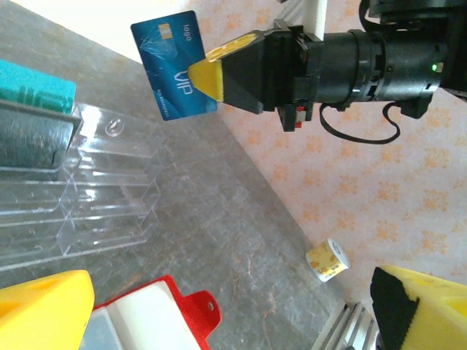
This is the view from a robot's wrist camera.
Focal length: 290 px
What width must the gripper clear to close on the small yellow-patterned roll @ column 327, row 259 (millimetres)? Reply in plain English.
In reality, the small yellow-patterned roll @ column 327, row 259 is 84 mm wide.
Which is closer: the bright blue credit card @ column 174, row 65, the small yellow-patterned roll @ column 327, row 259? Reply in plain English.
Of the bright blue credit card @ column 174, row 65 and the small yellow-patterned roll @ column 327, row 259, the one in front from the camera's view is the bright blue credit card.
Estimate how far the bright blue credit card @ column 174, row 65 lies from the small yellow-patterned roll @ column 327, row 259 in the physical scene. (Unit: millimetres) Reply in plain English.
The direct distance between the small yellow-patterned roll @ column 327, row 259 and the bright blue credit card @ column 174, row 65 works out to 529 mm.
